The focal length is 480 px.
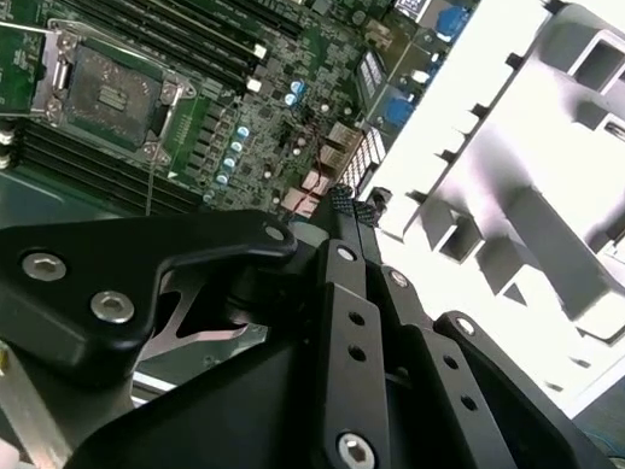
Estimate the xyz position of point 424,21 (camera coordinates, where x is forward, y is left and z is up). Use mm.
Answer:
(312, -72, 137)

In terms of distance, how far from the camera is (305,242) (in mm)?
127

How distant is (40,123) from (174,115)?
9.9 centimetres

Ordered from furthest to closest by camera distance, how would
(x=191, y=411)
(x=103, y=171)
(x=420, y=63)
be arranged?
(x=103, y=171) > (x=420, y=63) > (x=191, y=411)

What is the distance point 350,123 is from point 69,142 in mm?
205

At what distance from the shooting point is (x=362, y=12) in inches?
11.97

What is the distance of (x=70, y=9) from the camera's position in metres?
0.306

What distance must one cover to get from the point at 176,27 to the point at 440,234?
234mm

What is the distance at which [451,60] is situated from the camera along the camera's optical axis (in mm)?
177

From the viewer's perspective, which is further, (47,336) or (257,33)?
(257,33)

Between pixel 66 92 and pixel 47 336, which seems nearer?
pixel 47 336

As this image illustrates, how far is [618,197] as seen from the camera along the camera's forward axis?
0.382 m

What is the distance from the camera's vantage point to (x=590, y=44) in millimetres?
292

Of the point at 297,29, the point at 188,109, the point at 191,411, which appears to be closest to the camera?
the point at 191,411

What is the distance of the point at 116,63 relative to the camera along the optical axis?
0.321 meters

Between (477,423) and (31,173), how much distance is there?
0.381 meters

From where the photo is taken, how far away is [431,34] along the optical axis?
21.3cm

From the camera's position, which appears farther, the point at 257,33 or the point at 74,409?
the point at 257,33

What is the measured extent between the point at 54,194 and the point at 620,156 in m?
0.433

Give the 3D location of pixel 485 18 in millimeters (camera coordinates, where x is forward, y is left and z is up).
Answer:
(170, -60, 75)

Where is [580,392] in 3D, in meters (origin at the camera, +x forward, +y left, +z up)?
(0.502, -0.285, -0.168)

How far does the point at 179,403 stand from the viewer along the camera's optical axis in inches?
2.58

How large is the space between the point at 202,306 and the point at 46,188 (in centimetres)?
32.4
